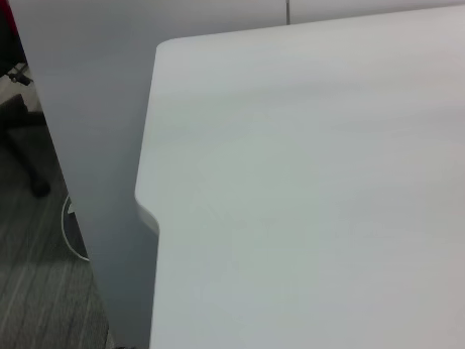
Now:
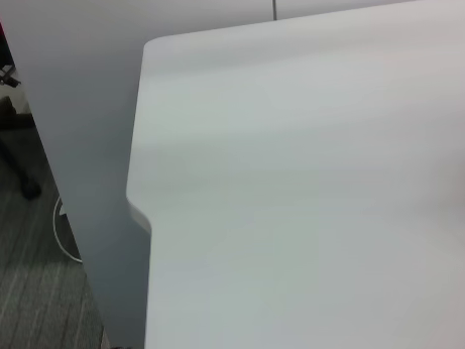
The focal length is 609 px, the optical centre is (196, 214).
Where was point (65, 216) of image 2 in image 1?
[73, 214]
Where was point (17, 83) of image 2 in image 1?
[29, 81]
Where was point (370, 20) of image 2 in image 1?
[384, 27]
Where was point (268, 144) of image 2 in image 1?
[278, 149]
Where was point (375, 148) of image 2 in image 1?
[385, 155]
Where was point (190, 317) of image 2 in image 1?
[196, 319]
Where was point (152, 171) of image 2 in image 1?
[162, 173]
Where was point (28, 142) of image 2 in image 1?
[39, 140]
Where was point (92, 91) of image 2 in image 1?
[103, 91]
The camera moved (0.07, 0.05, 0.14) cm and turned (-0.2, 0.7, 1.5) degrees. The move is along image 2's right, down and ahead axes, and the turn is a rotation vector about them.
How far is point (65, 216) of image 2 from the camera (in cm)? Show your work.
In image 1: (73, 214)
Lens distortion: small
Corrected for the turn = (73, 214) rotated by (0.2, -0.7, -1.5) degrees = (65, 215)
Shift in y = 215 - 216 = -1 px, too small to triangulate
Depth by eye ≈ 182.7 cm
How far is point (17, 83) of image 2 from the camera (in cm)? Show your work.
In image 1: (29, 81)
Lens distortion: small
Corrected for the turn = (29, 81) rotated by (0.2, -0.7, -1.5) degrees = (17, 83)
Shift in x = 17 - 17 = 0 px, too small to triangulate
Depth by eye ≈ 209.4 cm
